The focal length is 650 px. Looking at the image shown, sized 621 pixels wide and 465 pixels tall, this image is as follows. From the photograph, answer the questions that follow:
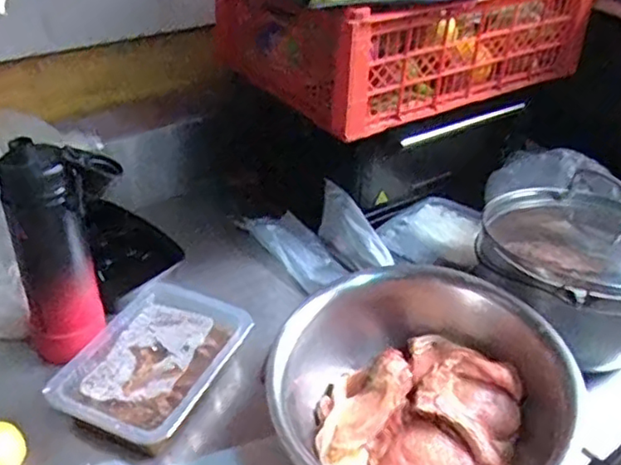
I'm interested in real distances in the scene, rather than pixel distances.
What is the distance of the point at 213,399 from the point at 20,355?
231 millimetres

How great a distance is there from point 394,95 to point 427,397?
0.356 m

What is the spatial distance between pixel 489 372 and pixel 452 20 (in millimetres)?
404

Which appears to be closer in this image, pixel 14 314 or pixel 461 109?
pixel 14 314

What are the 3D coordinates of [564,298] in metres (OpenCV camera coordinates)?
(0.254, 0.066, 0.655)

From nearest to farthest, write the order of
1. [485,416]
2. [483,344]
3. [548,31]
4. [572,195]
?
1. [485,416]
2. [483,344]
3. [572,195]
4. [548,31]

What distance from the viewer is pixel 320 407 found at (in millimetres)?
646

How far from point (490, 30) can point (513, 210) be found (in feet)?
0.722

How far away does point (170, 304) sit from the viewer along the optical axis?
72.8cm

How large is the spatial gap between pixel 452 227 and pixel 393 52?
0.888 feet

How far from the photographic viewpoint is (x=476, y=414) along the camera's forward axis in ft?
1.968

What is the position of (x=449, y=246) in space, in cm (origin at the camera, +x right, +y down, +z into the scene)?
(17.8, 1.8, 83.5)

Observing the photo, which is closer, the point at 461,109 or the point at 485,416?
the point at 485,416

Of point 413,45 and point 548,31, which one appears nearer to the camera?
point 413,45

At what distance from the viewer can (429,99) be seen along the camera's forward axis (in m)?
0.795

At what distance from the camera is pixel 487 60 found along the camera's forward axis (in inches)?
32.38

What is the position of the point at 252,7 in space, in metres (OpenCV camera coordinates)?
(-0.072, -0.282, 0.809)

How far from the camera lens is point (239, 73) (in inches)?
34.15

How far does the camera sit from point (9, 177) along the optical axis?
593mm

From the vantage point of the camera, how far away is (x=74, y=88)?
829 mm

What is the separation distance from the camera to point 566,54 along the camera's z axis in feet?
3.026

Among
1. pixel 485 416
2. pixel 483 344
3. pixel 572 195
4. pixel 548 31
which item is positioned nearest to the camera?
pixel 485 416

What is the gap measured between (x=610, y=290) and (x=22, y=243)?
0.570 meters
